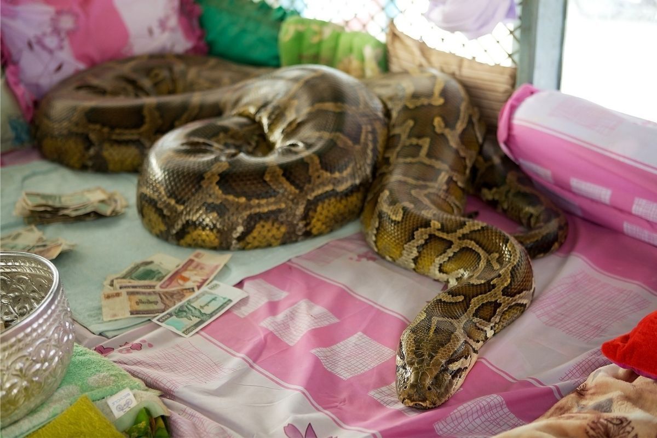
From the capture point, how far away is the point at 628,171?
2896mm

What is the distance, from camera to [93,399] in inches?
86.2

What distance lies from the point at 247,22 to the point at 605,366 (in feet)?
11.9

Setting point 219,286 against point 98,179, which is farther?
point 98,179

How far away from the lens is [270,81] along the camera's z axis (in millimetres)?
4043

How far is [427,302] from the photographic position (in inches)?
111

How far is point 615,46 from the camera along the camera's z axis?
3338 millimetres

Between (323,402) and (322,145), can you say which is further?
(322,145)

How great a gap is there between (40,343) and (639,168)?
252cm

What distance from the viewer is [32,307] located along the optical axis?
2.47 meters

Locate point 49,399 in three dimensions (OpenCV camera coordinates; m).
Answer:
(-0.95, 0.61, 2.18)

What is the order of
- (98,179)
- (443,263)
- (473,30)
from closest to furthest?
(443,263), (473,30), (98,179)

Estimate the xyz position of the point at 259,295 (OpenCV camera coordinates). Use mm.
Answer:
(-312, 349, 2916)

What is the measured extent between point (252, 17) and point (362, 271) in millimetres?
2572

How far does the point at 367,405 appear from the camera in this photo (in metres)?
2.25

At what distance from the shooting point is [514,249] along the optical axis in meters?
2.74

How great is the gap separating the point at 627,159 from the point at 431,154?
3.18ft

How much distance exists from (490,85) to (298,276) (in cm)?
165

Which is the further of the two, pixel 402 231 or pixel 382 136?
pixel 382 136

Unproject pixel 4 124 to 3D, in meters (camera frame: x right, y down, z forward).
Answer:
(-2.20, -0.64, 4.36)

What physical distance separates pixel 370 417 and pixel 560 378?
0.70 metres

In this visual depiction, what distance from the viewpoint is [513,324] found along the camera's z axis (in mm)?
2627

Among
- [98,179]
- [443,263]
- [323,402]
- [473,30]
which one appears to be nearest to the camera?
[323,402]
